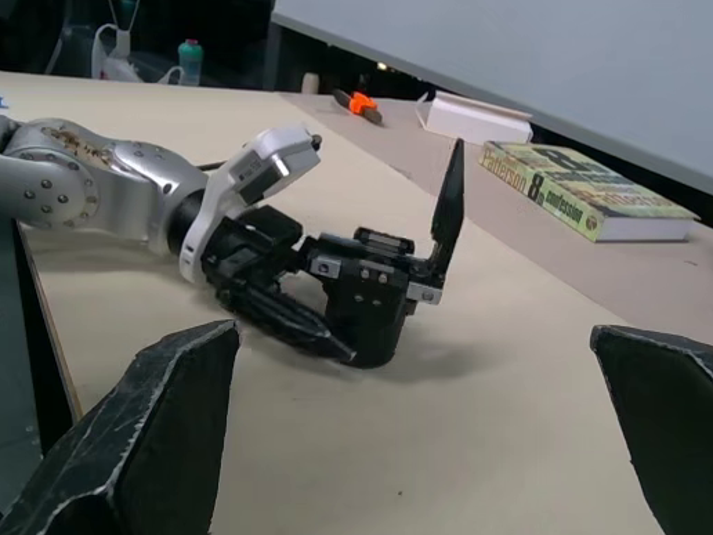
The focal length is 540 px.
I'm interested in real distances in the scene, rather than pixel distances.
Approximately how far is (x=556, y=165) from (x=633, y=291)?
0.859 ft

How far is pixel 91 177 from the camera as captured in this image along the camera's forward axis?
1.008ft

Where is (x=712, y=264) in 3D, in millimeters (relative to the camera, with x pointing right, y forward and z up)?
(388, 567, 3)

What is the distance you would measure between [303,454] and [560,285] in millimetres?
292

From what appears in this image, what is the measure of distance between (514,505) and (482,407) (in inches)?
2.52

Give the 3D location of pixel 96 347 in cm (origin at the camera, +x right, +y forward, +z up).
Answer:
(-13.0, 27.7, -4.0)

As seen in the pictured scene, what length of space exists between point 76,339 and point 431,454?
0.187m

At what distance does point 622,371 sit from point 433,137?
75.5 centimetres

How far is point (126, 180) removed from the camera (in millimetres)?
313

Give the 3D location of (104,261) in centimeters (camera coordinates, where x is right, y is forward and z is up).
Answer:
(-15.7, 34.7, 0.3)

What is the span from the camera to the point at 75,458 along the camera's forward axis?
6.2 centimetres

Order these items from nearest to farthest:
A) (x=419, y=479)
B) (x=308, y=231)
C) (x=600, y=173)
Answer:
1. (x=419, y=479)
2. (x=308, y=231)
3. (x=600, y=173)

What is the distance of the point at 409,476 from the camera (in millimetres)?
241

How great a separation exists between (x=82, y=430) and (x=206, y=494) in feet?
0.083

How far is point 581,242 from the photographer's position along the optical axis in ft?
1.784

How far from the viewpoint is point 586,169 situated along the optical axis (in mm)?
695

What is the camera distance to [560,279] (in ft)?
1.497

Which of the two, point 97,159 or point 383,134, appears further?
point 383,134

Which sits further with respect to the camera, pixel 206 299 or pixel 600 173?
pixel 600 173

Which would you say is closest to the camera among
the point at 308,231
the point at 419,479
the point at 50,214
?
the point at 419,479

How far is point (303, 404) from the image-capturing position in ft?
0.885

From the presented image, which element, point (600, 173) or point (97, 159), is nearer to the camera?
point (97, 159)

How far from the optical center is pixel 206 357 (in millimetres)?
86
